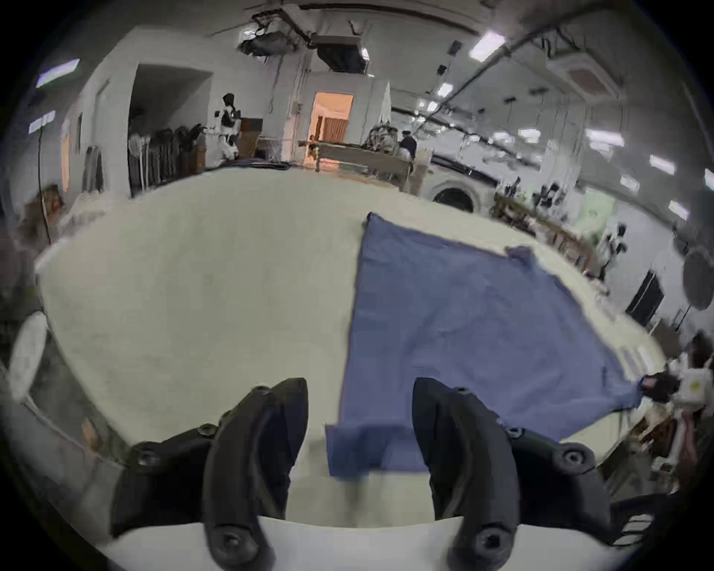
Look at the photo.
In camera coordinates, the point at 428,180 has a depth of 137.8 centimeters.
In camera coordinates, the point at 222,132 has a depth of 237.9 centimeters.
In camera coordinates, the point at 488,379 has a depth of 19.4 centimeters.
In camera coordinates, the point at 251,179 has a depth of 62.6 centimeters.
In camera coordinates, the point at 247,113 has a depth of 370.1 centimeters.
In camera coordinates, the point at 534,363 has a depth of 21.4 centimeters.
